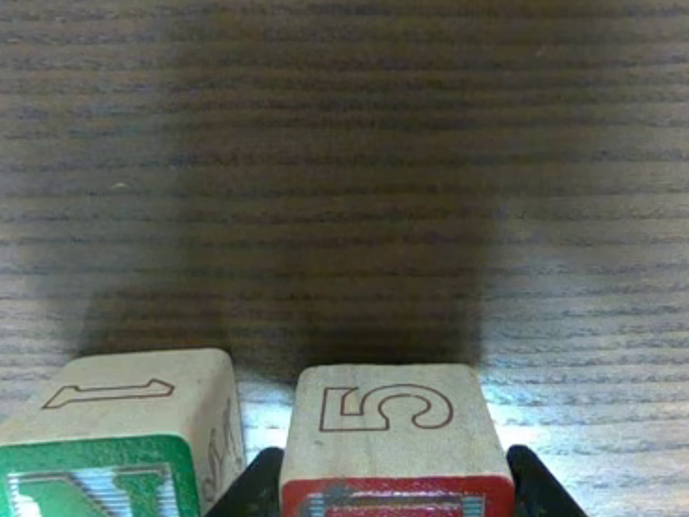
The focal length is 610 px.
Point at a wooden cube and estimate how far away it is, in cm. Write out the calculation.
Location: (397, 486)
Opposite edges: (281, 486), (512, 486)
Size in pixels = 512 − 281 = 231 px
Physical size ≈ 2.9 cm
Distance = focal length × physical size ÷ size in pixels = 610 × 2.9 ÷ 231 = 7.7 cm
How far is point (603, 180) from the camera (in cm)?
10.5
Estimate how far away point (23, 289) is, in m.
0.106
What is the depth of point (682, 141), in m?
0.104
